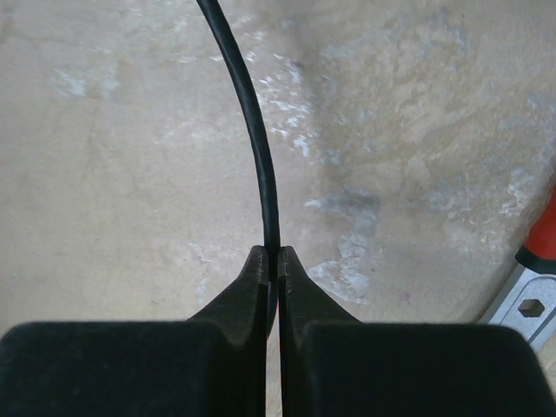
Estimate the distance between the camera and the point at (178,79). Answer in inches. Leave out the unit. 7.0
What distance is the point at (12,254) from the camera at in inches? Leave out the unit. 10.1
The point at (119,97) and the point at (526,246): which is further from the camera? point at (119,97)
please estimate depth for the point at (307,294)
Answer in inches. Leave out the unit. 3.7
Checking: how far is the point at (194,254) from my camera right now in inches? Leave out the unit. 8.2
